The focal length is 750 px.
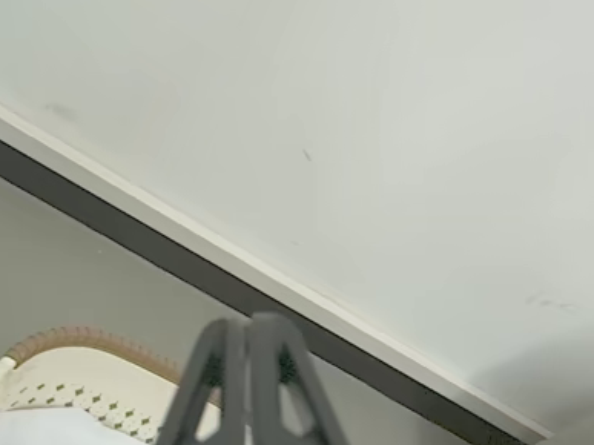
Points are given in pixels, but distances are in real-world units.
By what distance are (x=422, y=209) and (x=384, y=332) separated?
0.165m

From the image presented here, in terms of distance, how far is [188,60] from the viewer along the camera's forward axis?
63.4cm

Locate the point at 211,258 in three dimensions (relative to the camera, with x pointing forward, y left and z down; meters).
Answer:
(0.746, 0.085, 0.036)

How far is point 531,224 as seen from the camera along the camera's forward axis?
0.713m

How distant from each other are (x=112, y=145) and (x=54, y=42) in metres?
0.105

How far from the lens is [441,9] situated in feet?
1.955

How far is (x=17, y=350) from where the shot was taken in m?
0.417

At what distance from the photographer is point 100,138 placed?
0.685m

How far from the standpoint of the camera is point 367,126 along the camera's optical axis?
661 mm

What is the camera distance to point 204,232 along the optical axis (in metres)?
0.736

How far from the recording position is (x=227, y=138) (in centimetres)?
67.7

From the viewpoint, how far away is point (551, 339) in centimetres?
79.9

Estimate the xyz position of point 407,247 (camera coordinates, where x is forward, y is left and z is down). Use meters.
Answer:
(0.738, -0.107, 0.025)

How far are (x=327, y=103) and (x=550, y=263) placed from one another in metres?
0.272

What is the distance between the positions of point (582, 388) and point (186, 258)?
1.508 ft

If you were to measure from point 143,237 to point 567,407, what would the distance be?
51.4 centimetres

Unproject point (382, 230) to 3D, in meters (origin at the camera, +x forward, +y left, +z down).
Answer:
(0.728, -0.082, 0.009)
